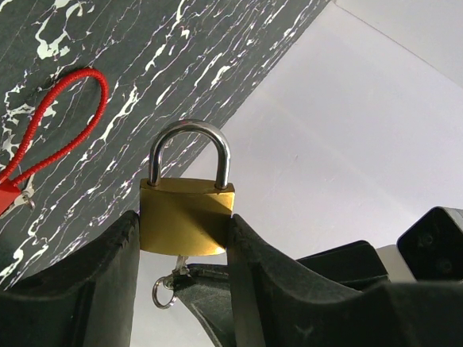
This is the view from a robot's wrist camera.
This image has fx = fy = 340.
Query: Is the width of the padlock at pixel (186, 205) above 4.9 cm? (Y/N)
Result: N.
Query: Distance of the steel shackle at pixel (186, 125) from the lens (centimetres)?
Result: 12.2
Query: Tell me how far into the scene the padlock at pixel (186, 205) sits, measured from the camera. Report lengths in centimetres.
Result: 13.4
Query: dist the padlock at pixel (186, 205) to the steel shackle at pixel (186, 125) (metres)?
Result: 0.031
